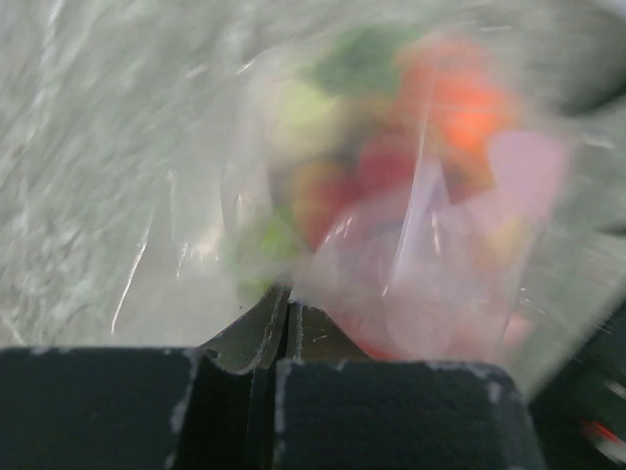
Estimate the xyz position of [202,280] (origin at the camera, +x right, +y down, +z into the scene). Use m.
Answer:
(-0.099, 0.041, 0.351)

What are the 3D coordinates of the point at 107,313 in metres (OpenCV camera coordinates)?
(-0.186, 0.071, 0.351)

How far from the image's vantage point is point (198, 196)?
34.1 centimetres

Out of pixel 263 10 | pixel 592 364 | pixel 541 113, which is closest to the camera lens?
pixel 263 10

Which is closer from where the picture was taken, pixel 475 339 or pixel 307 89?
pixel 307 89

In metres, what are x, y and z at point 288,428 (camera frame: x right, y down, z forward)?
(-0.002, 0.015, 0.030)

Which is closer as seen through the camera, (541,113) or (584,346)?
(541,113)

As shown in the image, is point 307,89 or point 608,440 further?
point 608,440

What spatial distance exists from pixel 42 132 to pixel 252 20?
0.200 metres

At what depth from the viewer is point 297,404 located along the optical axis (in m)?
0.031

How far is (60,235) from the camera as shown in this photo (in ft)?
1.114

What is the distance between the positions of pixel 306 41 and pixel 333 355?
1.026 feet

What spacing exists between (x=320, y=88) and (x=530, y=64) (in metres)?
0.185

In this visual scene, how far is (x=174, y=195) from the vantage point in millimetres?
340

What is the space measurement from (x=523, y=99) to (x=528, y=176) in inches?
2.63

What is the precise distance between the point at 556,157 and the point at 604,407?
246 millimetres

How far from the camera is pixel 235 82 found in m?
0.330

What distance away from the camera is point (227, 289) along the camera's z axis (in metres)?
0.353

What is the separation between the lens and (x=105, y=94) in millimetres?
326

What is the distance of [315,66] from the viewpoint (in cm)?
33.1

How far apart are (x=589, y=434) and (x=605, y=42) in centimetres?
36.3

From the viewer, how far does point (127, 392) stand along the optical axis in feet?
0.103

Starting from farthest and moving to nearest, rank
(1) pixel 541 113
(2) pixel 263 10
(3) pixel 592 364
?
(3) pixel 592 364 > (1) pixel 541 113 > (2) pixel 263 10
